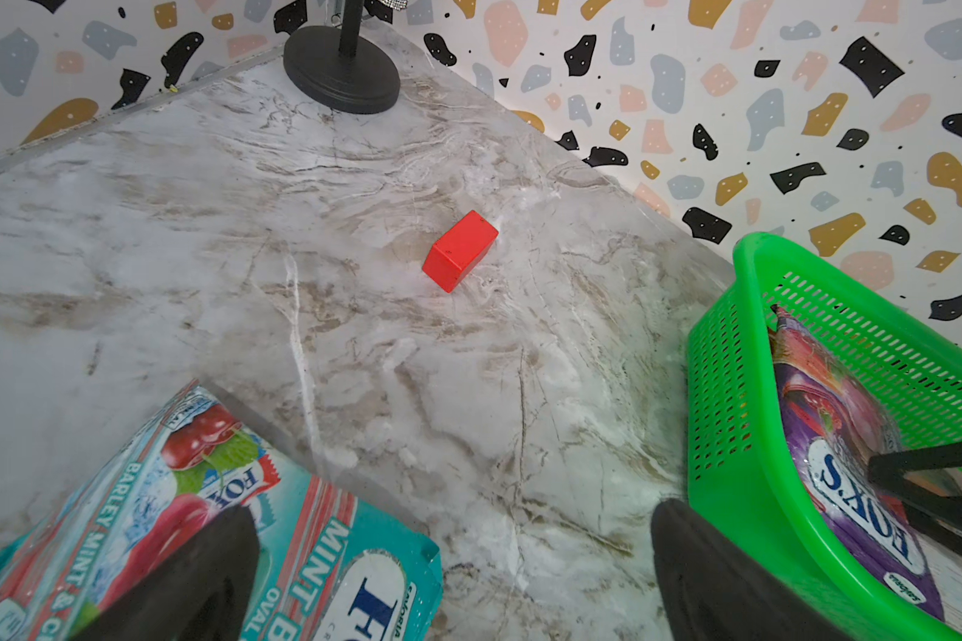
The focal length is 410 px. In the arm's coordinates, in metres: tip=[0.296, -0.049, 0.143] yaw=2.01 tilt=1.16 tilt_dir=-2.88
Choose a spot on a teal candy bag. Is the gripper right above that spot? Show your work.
Teal candy bag: pixel (319, 548)
Going straight down, the gripper lands at: (357, 570)
Gap right in the picture ~ -0.017 m
Gap up in the picture ~ 0.007 m
Picture right, in the arm's axes = (cos(yaw), sin(yaw)) = (cos(2.01), sin(2.01)) = (-0.425, 0.905)
Picture up, in the arm's axes = (-sin(yaw), cos(yaw)) = (-0.905, -0.425)
Move = gap right * picture right + gap up * picture up = -0.017 * (-0.425, 0.905) + 0.007 * (-0.905, -0.425) = (0.001, -0.018) m
Target = tip + move = (0.296, -0.049) + (0.001, -0.018) = (0.297, -0.067) m
Distance to move = sqrt(0.001**2 + (-0.018)**2) = 0.018 m
Lined up (within 0.02 m)? 0.018 < 0.02, so yes
